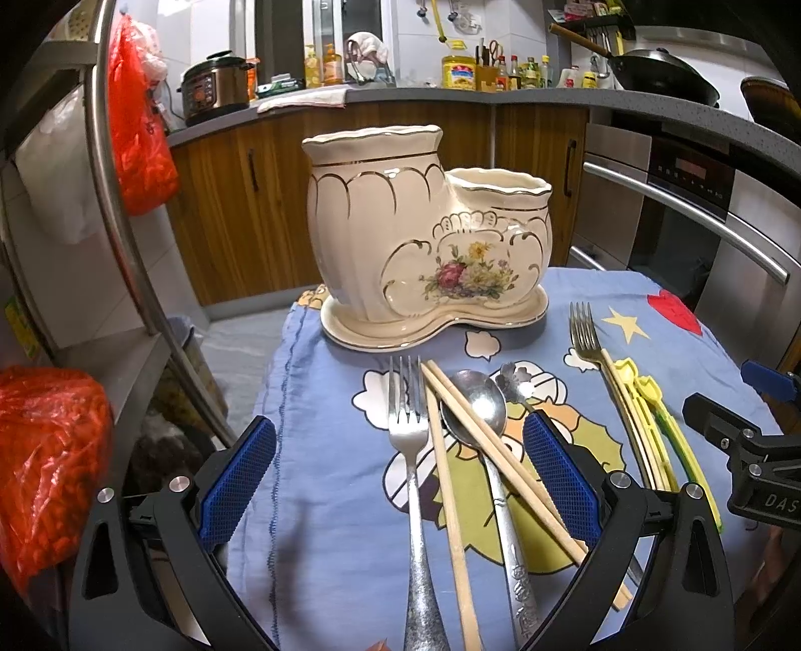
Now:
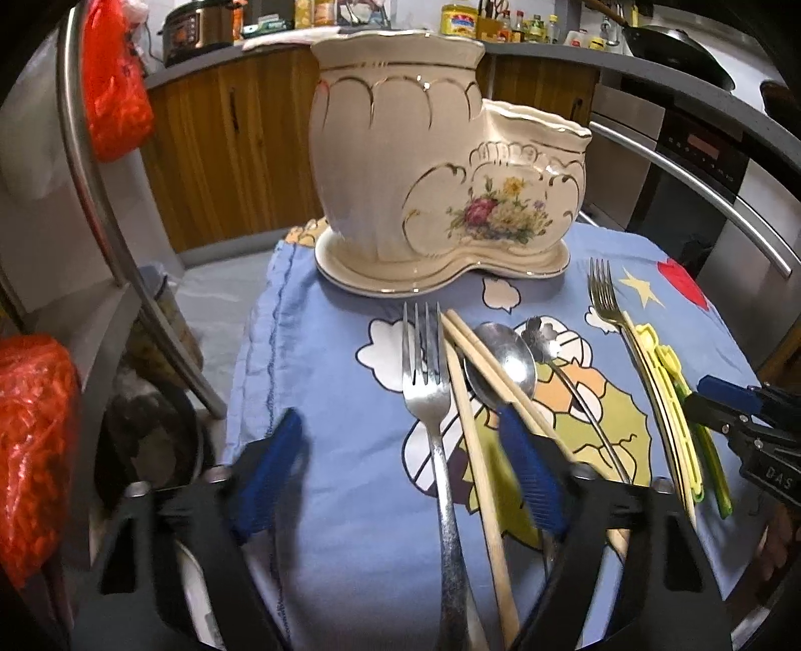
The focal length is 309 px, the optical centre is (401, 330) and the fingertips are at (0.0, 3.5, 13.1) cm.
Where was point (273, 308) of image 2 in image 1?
[286, 361]
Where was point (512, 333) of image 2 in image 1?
[485, 378]
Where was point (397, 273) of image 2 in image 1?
[386, 331]
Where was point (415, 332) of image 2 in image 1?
[401, 380]
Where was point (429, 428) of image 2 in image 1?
[407, 458]
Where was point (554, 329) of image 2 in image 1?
[529, 372]
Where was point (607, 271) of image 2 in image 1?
[588, 312]
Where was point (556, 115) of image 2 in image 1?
[524, 174]
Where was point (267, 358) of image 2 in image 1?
[279, 401]
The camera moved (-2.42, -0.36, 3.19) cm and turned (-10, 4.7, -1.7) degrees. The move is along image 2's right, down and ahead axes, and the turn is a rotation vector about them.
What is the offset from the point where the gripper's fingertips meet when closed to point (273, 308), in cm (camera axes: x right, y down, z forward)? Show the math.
Match in image 1: (286, 361)
Lens distortion: small
Without the rotation = (286, 361) rotated by (10, -4.7, 1.7) degrees = (256, 303)
Shift in x = 256 - 273 = -17 px
Pixels from centre = 256 - 401 = -145 px
Depth = (focal length * move right - pixels from centre * move ahead) / shift = (309 * (-2.42) - (-145) * 3.19) / (-17) = (-747.78 - (-462.55)) / (-17) = -285.23 / (-17) = 16.8 cm
Right of the camera ≈ -7.4 cm
Down from the camera ≈ -1.3 cm
Offset = (right, down, depth) - fingertips = (-7.4, -1.3, 16.8) - (0.0, 3.5, 13.1) = (-7.4, -4.8, 3.7) cm
Between the fingers? no
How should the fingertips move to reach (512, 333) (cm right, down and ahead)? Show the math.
Match in image 1: (485, 378)
Lens distortion: small
Without the rotation = (485, 378) rotated by (10, -4.7, 1.7) degrees = (457, 325)
Shift in x = 457 - 512 = -55 px
Pixels from centre = 457 - 401 = 56 px
Depth = (focal length * move right - pixels from centre * move ahead) / shift = (309 * (-2.42) - 56 * 3.19) / (-55) = (-747.78 - 178.64) / (-55) = -926.42 / (-55) = 16.8 cm
Right of the camera ≈ 6.4 cm
Down from the camera ≈ 0.1 cm
Offset = (right, down, depth) - fingertips = (6.4, 0.1, 16.8) - (0.0, 3.5, 13.1) = (6.4, -3.4, 3.7) cm
Between the fingers? no
